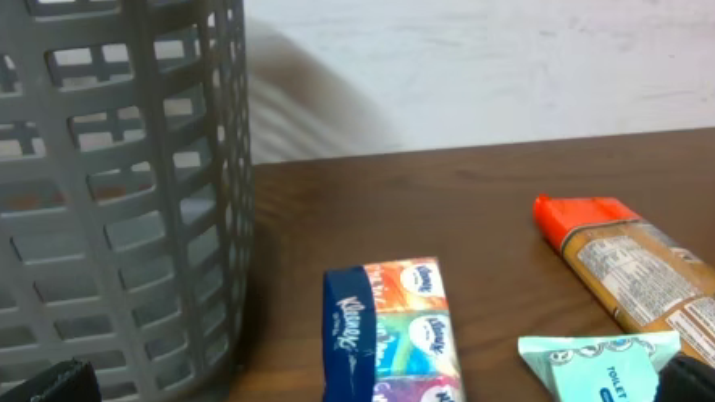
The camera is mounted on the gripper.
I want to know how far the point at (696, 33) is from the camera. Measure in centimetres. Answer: 59.8 centimetres
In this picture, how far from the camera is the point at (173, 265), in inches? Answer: 9.2 inches
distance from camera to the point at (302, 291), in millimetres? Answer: 407 millimetres
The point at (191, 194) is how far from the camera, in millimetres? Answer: 226 millimetres
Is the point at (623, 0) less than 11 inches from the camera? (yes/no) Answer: No
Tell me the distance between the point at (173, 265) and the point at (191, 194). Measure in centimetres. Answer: 3.4 centimetres
